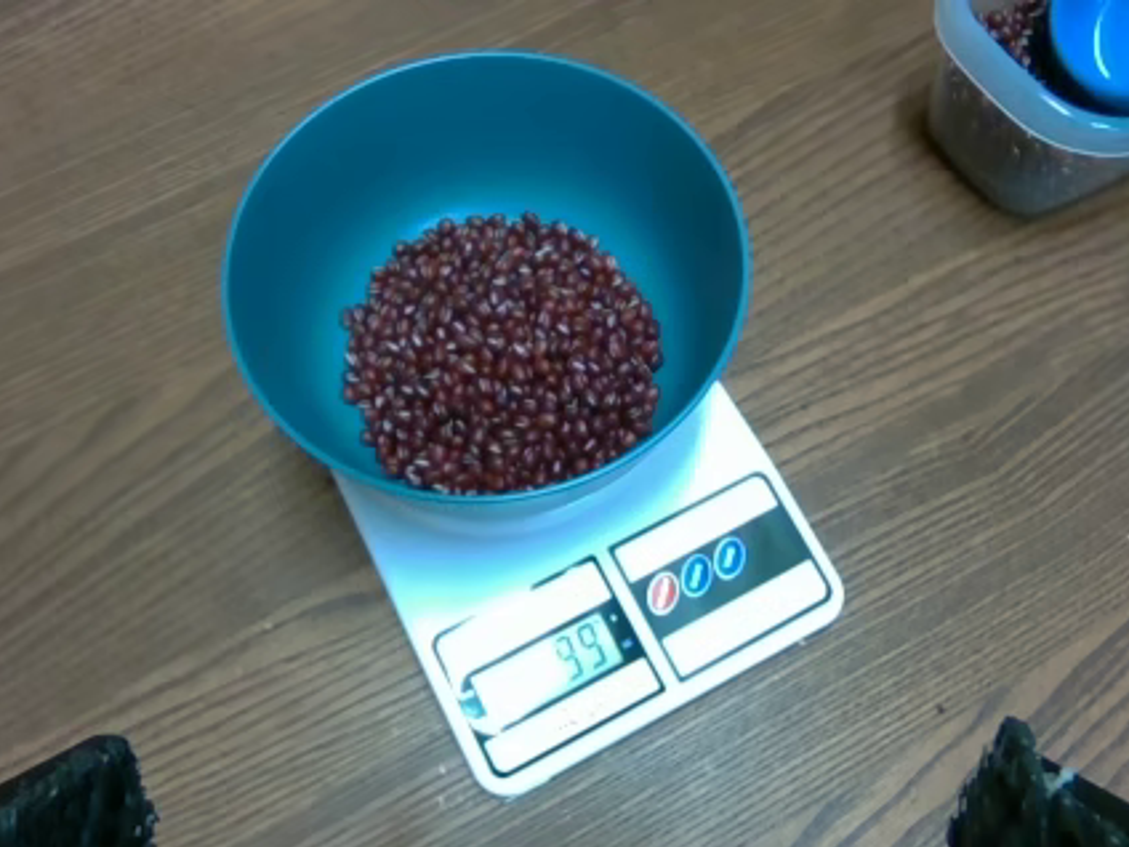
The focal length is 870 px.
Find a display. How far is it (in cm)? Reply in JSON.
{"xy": [568, 653], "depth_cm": 31.7}
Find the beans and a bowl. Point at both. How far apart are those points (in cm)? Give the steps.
Beans: pixel (504, 347), depth ≈ 32.1 cm
Bowl: pixel (291, 241), depth ≈ 30.7 cm
Gap in the image plane ≈ 8.3 cm
Depth gap = 32.1 - 30.7 = 1.4 cm
Total distance = √(gap in the image plane² + depth gap²) = √(8.3² + 1.4²) = 8.4 cm
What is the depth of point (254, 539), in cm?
35.2
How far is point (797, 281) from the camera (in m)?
0.39
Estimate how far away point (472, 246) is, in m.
0.34
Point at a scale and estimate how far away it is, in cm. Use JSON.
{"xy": [714, 576], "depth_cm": 32.6}
